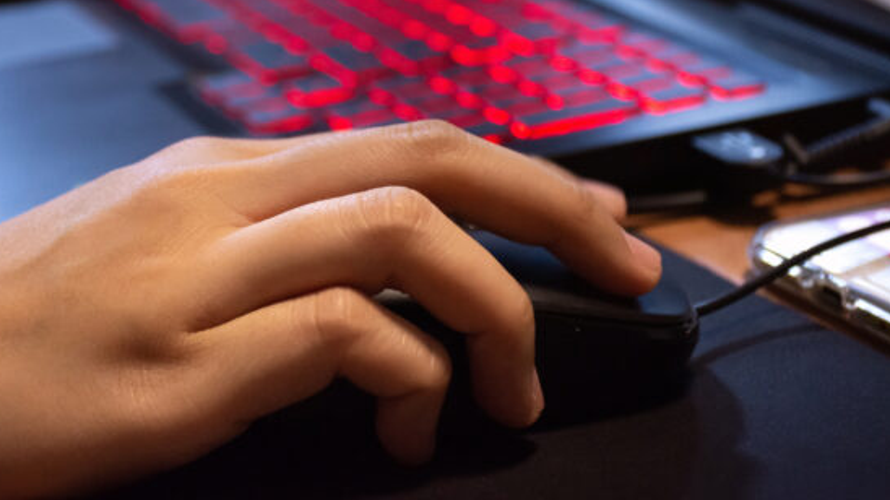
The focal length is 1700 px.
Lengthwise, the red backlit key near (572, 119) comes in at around 3.4 cm.
